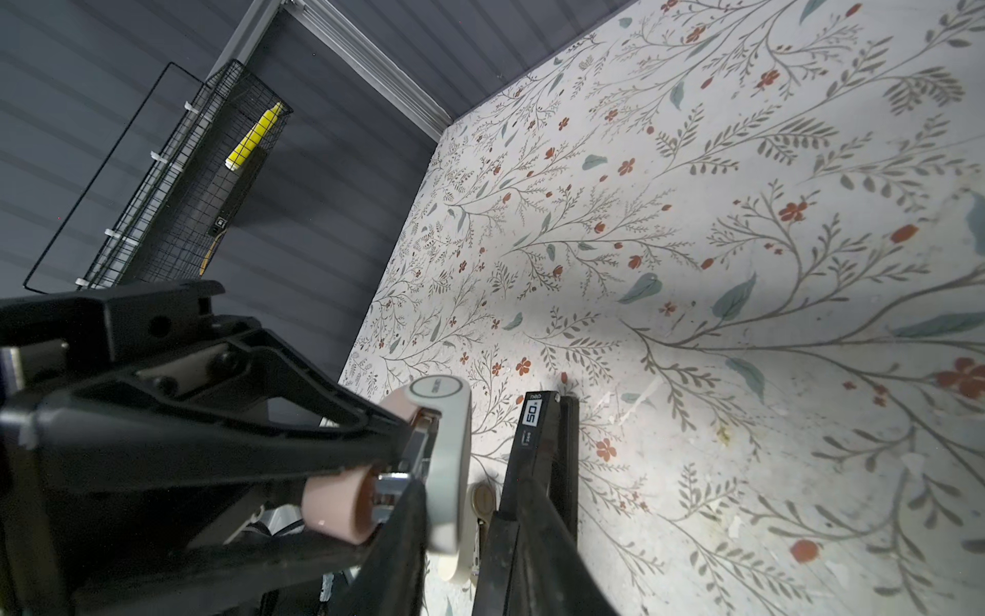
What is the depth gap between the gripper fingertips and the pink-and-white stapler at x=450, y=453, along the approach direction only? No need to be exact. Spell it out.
one centimetre
